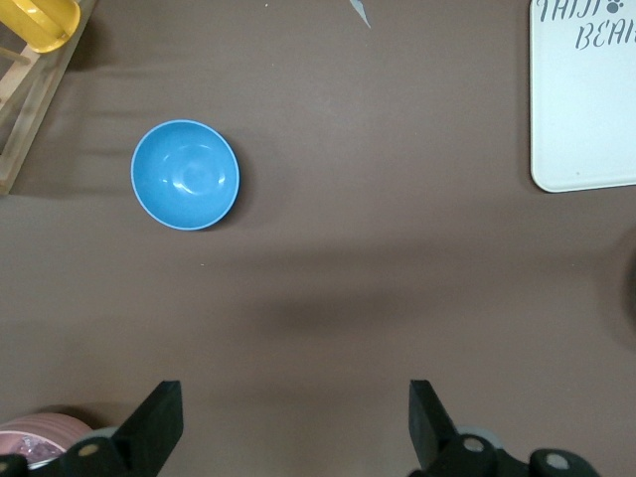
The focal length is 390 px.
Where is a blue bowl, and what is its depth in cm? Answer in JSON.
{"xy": [186, 176], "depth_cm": 51.4}
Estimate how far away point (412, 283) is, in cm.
54.7
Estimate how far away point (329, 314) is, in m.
0.557
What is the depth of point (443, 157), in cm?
51.6
